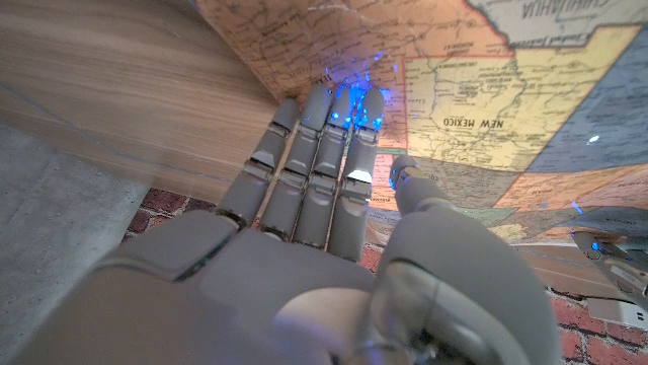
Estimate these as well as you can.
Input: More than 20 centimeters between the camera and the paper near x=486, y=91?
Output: no
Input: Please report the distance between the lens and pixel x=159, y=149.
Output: The range from the camera to pixel x=159, y=149 is 33.3 centimeters.
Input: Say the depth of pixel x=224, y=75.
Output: In this image, the depth of pixel x=224, y=75 is roughly 15.6 centimeters.
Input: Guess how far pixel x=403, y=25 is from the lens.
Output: The z-distance from the camera to pixel x=403, y=25 is 9.7 centimeters.
